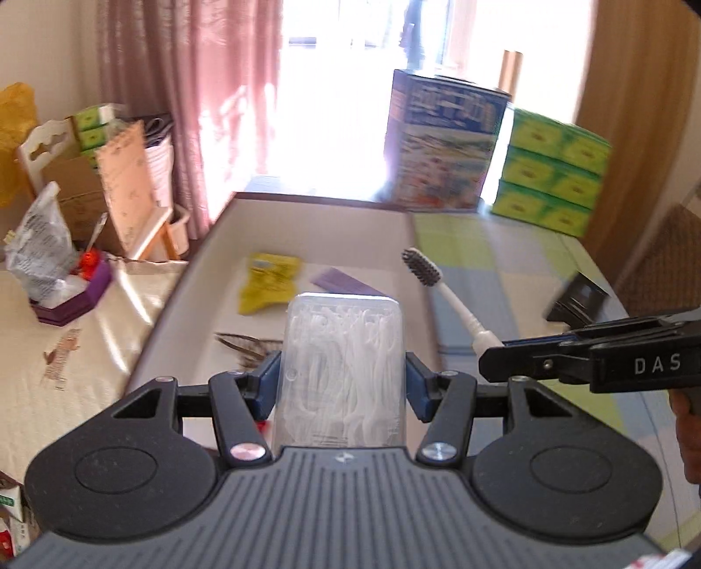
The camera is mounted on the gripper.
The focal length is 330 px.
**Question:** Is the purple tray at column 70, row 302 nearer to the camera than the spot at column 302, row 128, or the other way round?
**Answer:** purple tray at column 70, row 302

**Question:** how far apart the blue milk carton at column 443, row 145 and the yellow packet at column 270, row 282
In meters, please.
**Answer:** 0.390

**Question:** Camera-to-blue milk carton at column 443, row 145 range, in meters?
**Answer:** 0.545

